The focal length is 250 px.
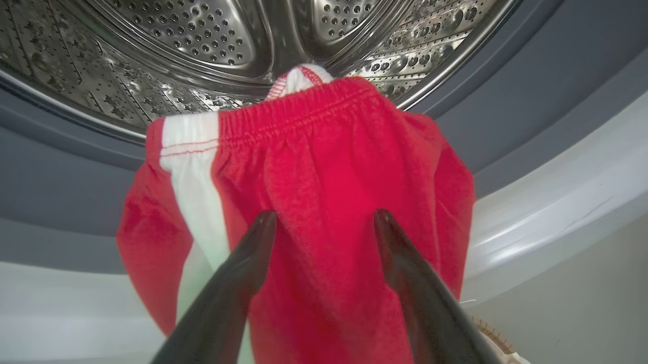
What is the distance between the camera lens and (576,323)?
412 millimetres

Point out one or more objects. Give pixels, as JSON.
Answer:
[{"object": "steel drum", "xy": [202, 41]}, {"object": "grey rubber ring", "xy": [61, 186]}]

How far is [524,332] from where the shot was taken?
401 mm

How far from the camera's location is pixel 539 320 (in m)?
0.415

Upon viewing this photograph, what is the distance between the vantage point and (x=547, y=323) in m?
0.412
